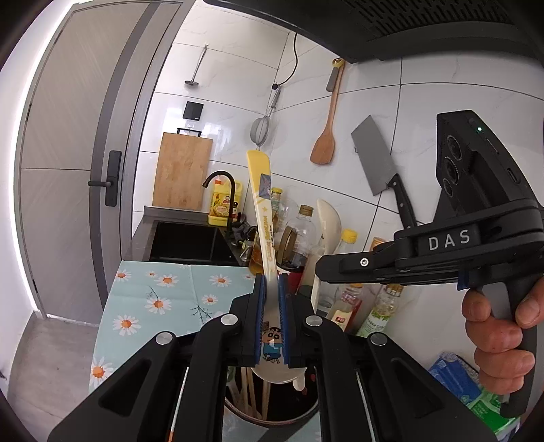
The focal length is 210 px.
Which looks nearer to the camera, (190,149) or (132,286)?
(132,286)

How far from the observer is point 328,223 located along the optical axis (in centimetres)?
15.4

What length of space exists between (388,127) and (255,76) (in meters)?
0.854

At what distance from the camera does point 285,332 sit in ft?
0.247

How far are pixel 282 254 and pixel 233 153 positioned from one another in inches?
27.56

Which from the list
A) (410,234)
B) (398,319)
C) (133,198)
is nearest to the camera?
(410,234)

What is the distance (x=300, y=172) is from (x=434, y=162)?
0.453m

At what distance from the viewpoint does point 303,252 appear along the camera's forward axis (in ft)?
1.702

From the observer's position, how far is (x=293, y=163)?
72.7 centimetres

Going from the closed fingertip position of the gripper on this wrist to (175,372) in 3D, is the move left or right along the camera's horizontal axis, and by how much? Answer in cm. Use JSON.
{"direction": "left", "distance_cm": 3.5}

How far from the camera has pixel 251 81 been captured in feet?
2.969

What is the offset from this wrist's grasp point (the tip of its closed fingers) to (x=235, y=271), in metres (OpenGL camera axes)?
(-0.121, -0.104, -0.516)

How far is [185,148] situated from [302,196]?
622mm

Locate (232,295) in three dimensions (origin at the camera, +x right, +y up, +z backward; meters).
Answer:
(-0.107, -0.178, -0.519)

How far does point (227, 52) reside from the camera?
0.793m

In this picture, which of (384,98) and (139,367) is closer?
(139,367)

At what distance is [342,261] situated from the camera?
0.438 ft

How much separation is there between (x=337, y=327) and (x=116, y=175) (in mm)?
1113

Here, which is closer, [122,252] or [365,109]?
[365,109]

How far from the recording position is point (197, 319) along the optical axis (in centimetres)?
40.0

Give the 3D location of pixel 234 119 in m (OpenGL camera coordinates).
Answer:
(-0.196, 0.545, -0.954)

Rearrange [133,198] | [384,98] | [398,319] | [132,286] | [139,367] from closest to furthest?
[139,367] → [398,319] → [384,98] → [132,286] → [133,198]

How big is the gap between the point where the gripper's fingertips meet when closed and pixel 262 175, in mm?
70

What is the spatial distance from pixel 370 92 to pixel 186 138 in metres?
0.811

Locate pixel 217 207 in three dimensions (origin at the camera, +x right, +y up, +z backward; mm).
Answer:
(-277, 100, -1013)

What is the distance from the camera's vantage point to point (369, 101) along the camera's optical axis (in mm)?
422

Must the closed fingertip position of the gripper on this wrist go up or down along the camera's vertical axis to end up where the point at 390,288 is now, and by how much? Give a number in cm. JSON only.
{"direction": "down", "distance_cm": 6.9}
